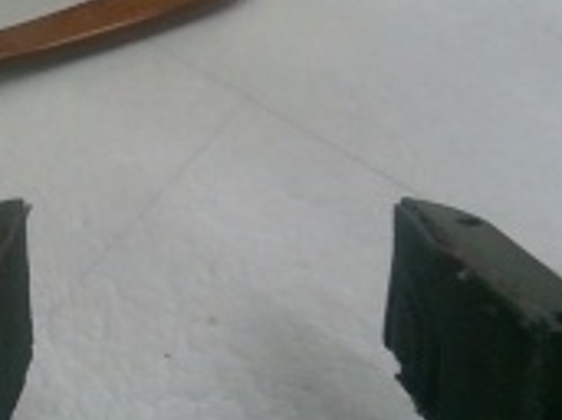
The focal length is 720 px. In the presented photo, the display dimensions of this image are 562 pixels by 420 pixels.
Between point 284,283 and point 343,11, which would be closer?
point 284,283

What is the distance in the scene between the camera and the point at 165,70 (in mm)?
173

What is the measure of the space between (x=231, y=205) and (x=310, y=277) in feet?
0.077

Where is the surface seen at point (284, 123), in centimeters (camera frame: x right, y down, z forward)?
(0.0, -2.0, 16.5)

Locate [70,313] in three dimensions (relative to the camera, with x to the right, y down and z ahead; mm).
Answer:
(-44, 22, 145)

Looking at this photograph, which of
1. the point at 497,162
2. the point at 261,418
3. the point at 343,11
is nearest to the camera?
the point at 261,418

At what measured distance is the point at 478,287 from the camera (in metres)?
0.083

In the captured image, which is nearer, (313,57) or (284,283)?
(284,283)

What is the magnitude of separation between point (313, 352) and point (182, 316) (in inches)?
1.06

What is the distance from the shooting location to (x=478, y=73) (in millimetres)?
169

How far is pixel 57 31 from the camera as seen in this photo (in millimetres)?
174

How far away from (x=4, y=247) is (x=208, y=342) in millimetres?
65

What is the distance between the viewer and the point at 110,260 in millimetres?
150

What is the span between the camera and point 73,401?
0.447 feet

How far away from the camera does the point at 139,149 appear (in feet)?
0.535

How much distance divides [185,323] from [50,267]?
0.033 meters

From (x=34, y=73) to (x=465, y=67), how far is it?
0.338 feet

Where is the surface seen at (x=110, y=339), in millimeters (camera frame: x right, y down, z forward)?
(-35, 27, 142)

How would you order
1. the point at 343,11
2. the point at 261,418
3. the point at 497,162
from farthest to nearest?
the point at 343,11 > the point at 497,162 > the point at 261,418

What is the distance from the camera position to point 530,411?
0.246ft

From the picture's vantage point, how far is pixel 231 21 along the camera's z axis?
0.180m

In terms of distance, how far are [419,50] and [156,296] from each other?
8.3 centimetres
